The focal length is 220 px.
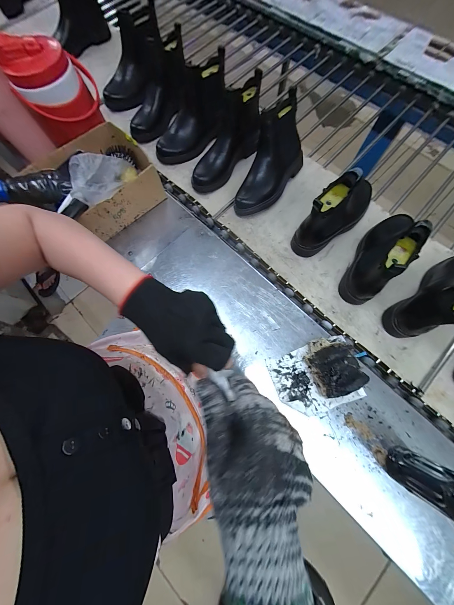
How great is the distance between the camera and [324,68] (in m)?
0.761

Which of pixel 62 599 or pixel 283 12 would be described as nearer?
pixel 62 599

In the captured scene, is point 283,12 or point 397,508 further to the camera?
point 283,12

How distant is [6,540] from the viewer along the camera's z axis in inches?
4.84

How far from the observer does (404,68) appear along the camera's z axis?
2.291 feet

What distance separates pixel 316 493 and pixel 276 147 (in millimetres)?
1370

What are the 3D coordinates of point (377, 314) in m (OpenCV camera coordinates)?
(0.353, 0.028, 0.515)

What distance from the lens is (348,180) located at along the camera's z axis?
0.436 meters

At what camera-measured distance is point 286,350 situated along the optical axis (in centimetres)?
47.3

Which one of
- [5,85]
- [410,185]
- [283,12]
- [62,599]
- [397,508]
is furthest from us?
[283,12]

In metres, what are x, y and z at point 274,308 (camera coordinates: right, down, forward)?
(0.108, 0.013, 0.501)

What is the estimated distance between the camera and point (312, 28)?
2.601ft

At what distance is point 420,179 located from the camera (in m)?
0.626

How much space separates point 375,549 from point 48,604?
1360 millimetres

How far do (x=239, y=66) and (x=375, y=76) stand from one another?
0.468 metres

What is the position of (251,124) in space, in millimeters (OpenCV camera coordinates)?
(66, -481, 596)

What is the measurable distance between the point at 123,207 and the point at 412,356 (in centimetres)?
73.8

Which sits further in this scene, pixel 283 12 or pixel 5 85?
pixel 283 12

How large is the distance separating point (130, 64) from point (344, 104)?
66.6 centimetres

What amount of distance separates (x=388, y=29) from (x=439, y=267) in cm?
87.0

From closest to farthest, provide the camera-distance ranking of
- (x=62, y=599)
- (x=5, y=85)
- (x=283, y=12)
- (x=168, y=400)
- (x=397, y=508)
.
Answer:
(x=62, y=599)
(x=168, y=400)
(x=397, y=508)
(x=5, y=85)
(x=283, y=12)

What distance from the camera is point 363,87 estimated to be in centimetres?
72.3

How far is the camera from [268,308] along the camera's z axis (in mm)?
501
